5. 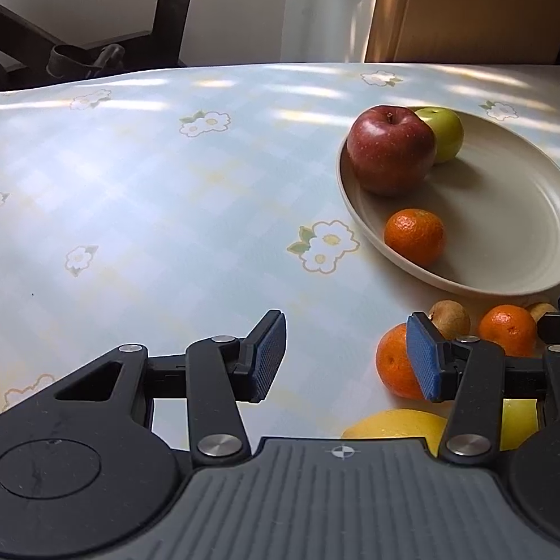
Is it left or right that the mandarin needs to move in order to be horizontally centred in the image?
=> Left.
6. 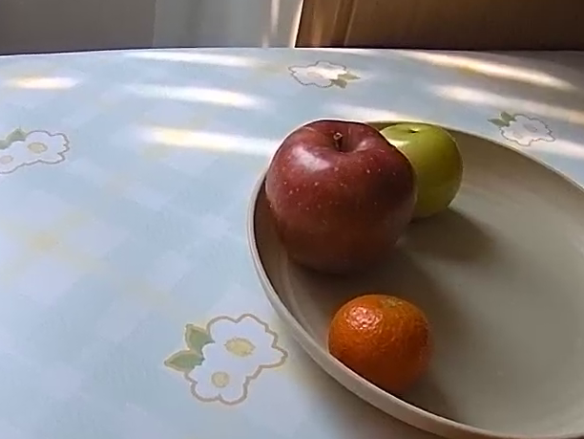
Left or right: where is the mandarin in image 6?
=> Right.
